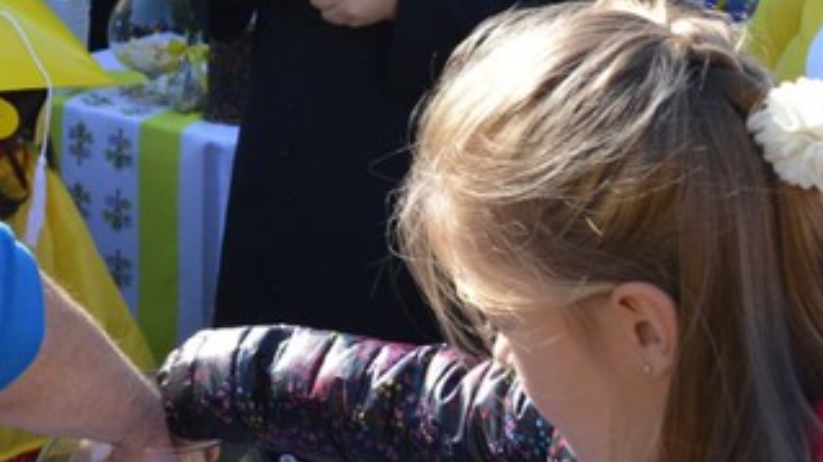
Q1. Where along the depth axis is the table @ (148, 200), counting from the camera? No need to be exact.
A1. about 2.7 meters

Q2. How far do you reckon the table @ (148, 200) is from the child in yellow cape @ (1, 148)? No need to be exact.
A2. about 0.6 meters

